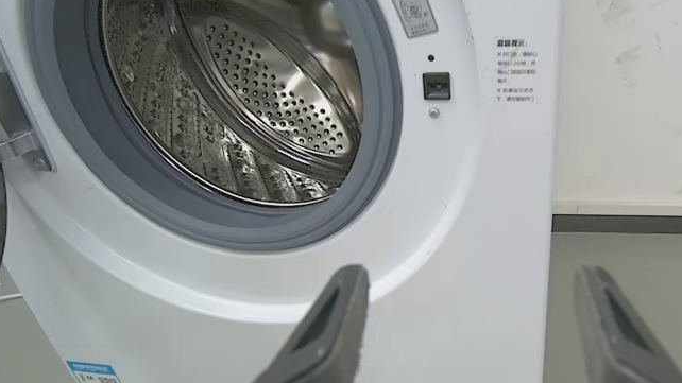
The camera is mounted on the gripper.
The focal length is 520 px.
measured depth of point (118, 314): 0.654m
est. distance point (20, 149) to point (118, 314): 0.200m
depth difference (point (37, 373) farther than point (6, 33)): 0.414m
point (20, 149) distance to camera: 0.584m
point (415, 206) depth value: 0.487m
